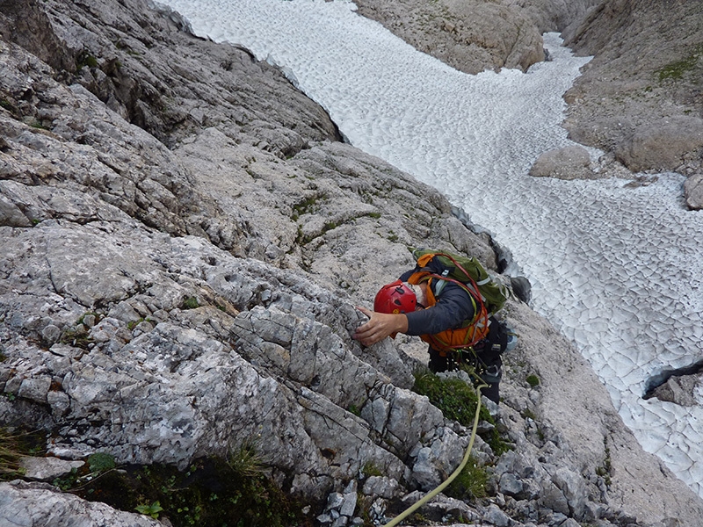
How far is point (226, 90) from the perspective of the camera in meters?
13.6

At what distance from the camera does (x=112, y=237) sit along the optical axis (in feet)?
12.6

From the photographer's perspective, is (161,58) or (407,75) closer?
(161,58)

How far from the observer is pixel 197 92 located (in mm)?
12117

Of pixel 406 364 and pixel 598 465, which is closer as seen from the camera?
pixel 406 364

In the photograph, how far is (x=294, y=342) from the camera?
12.1ft

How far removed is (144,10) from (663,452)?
2170 cm

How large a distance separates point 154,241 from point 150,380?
1.98 meters

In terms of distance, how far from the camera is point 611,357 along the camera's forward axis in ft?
35.5

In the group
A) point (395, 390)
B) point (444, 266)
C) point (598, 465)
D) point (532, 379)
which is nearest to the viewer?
point (395, 390)

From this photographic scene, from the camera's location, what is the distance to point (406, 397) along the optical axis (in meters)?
4.18

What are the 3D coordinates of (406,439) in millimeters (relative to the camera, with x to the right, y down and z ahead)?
(588, 1888, 4117)

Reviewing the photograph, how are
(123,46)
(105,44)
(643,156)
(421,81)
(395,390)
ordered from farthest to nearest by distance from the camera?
1. (421,81)
2. (643,156)
3. (123,46)
4. (105,44)
5. (395,390)

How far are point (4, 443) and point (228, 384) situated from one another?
131 centimetres

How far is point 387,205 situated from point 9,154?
28.8ft

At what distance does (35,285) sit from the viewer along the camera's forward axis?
297 centimetres

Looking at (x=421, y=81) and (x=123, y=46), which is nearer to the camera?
(x=123, y=46)

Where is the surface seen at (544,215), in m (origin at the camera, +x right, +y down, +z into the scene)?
(8.17, -2.03, 16.28)

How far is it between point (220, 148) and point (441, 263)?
7663 millimetres

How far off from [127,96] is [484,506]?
36.4 ft

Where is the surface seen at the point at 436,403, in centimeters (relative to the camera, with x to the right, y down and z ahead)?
(106, 176, 482)

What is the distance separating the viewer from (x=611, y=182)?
685 inches

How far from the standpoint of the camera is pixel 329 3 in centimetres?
3045
